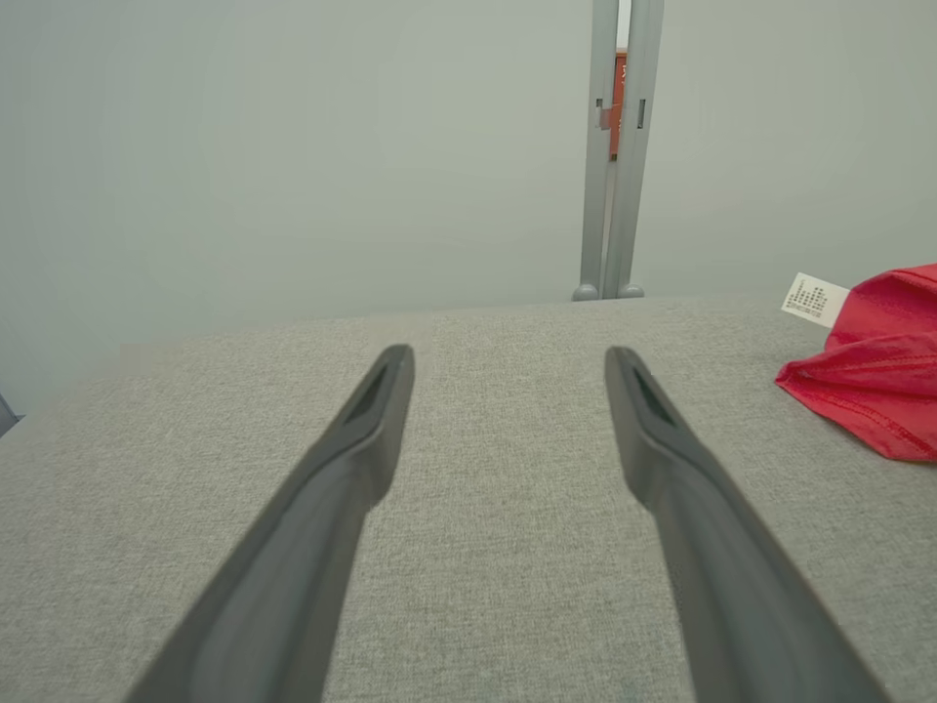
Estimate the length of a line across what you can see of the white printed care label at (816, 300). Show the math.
Real span ≈ 3.1 cm
Edge pixels: (790, 290), (840, 309)
Span in pixels = √((840 - 790)² + (309 - 290)²) = 53 px
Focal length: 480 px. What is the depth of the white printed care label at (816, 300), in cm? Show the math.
Depth = focal length · real span / span in pixels = 480 · 3.1 / 53 = 28.1 cm
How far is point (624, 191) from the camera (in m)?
0.666
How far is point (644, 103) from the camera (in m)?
0.607
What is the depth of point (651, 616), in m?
0.183
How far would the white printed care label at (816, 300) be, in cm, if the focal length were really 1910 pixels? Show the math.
Depth = focal length · real span / span in pixels = 1910 · 3.1 / 53 = 111.7 cm
